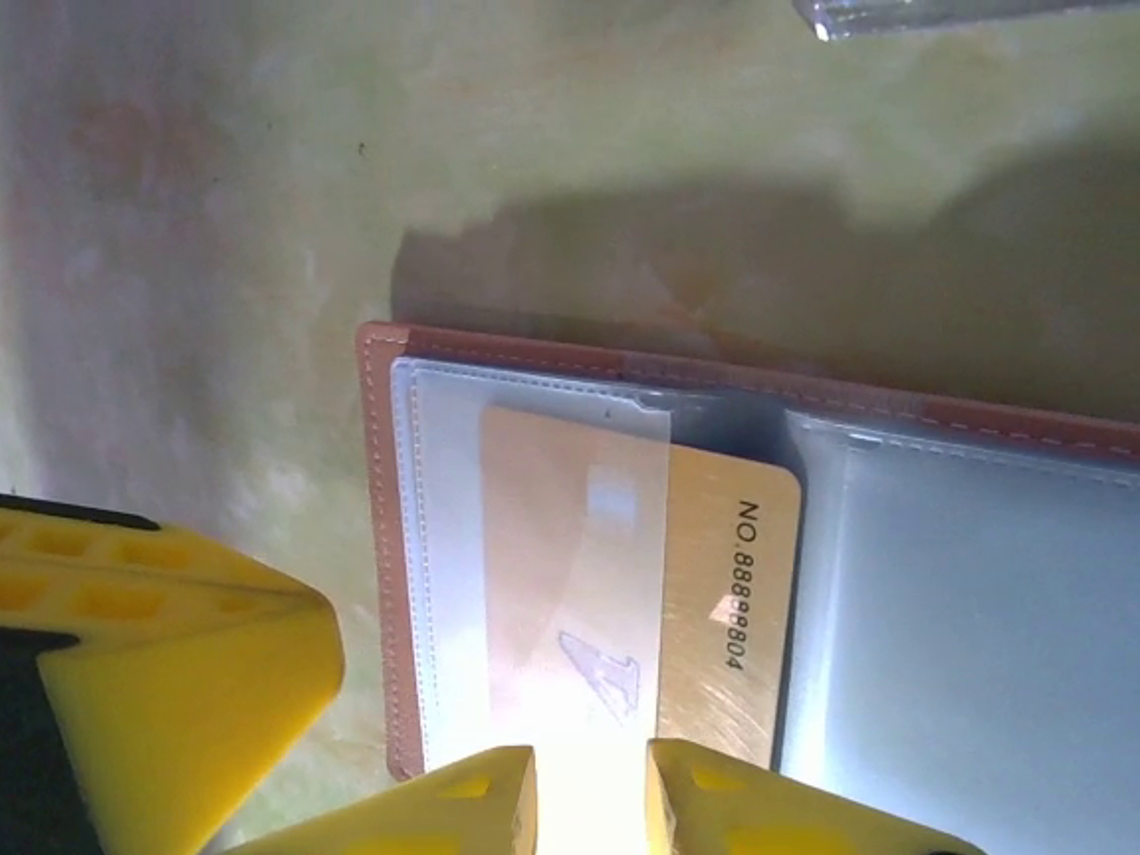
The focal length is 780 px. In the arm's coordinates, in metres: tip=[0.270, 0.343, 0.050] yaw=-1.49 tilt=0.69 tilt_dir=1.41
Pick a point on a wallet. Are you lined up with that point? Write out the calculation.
Wallet: pixel (956, 584)
Going straight down, the gripper lands at: (705, 682)
Gap right in the picture ≈ 0.033 m
Gap up in the picture ≈ 0.024 m
Picture right, in the arm's axes = (cos(yaw), sin(yaw)) = (cos(-1.49), sin(-1.49)) = (0.081, -0.997)
Picture up, in the arm's axes = (-sin(yaw), cos(yaw)) = (0.997, 0.081)
Move = gap right × picture right + gap up × picture up = 0.033 × (0.081, -0.997) + 0.024 × (0.997, 0.081) = (0.027, -0.031) m
Target = tip + move = (0.270, 0.343) + (0.027, -0.031) = (0.297, 0.312) m
Distance to move = √(0.027² + (-0.031)²) = 0.041 m
Lined up (within 0.02 m)? 0.041 ≥ 0.02, so no
